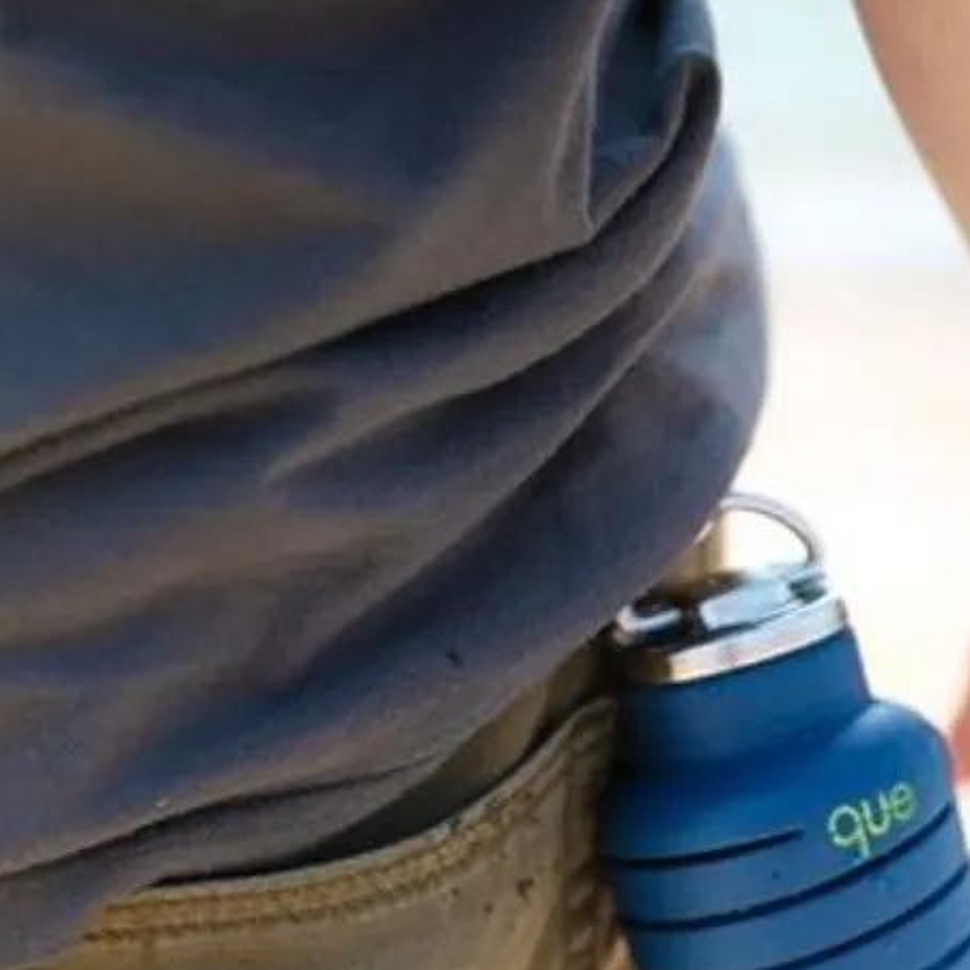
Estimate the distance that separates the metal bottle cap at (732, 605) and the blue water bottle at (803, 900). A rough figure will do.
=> 0.07 meters
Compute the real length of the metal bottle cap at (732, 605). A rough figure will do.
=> 0.05 meters
